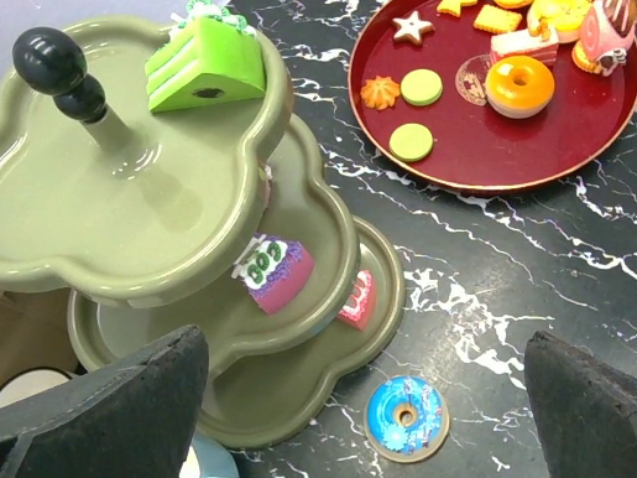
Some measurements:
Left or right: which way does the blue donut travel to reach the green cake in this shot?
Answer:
left
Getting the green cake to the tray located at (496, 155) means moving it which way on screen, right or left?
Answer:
right
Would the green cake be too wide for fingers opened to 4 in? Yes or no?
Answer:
no
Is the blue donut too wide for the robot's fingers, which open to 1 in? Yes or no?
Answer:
yes
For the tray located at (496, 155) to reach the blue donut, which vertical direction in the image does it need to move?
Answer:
down
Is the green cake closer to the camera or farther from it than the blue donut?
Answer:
closer
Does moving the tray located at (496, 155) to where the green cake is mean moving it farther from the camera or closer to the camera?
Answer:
closer
